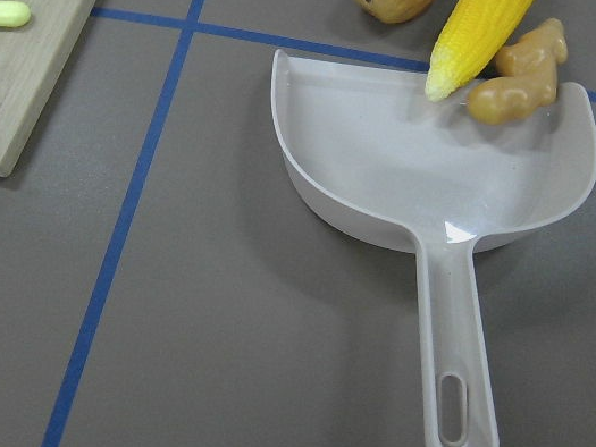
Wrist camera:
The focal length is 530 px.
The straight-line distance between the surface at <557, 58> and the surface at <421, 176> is 14.5 centimetres.
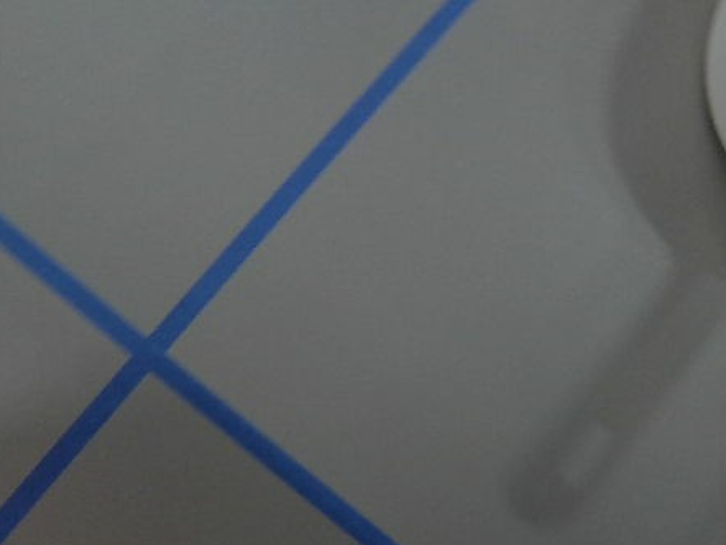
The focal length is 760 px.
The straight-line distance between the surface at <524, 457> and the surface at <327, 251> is 12.7 centimetres.
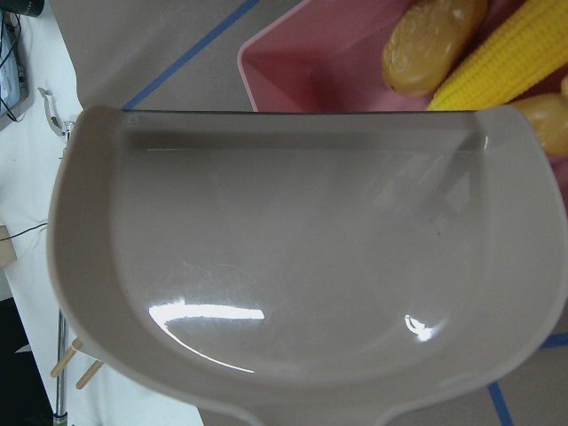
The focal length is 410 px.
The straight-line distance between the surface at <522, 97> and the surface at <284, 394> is 27.9 centimetres.
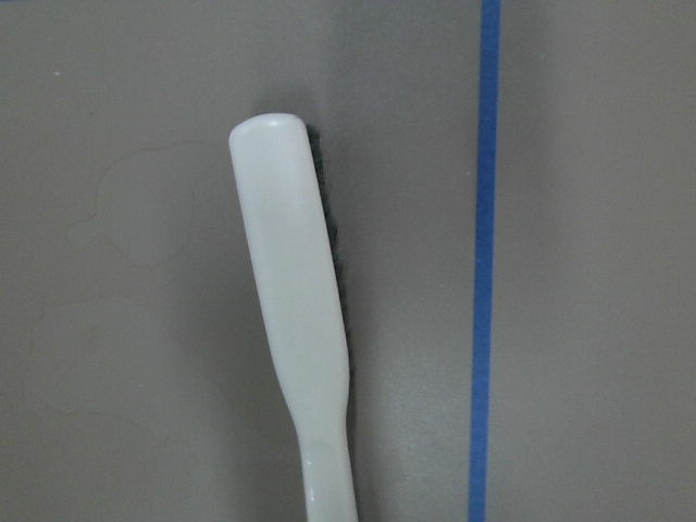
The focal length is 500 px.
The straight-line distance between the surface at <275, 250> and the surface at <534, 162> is 15.0 centimetres.
